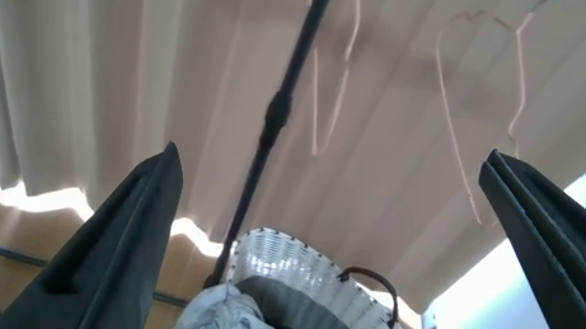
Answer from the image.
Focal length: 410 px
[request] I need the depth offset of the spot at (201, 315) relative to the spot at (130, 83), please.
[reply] -30.6 cm
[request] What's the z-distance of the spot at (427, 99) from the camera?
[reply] 93.6 cm
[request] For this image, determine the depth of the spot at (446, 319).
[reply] 115.2 cm
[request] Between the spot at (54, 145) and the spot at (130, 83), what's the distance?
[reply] 32.4 cm
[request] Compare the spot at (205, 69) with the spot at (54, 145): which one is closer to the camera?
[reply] The spot at (205, 69)
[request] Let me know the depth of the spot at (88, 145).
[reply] 105.7 cm
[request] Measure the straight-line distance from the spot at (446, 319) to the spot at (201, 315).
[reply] 81.5 cm
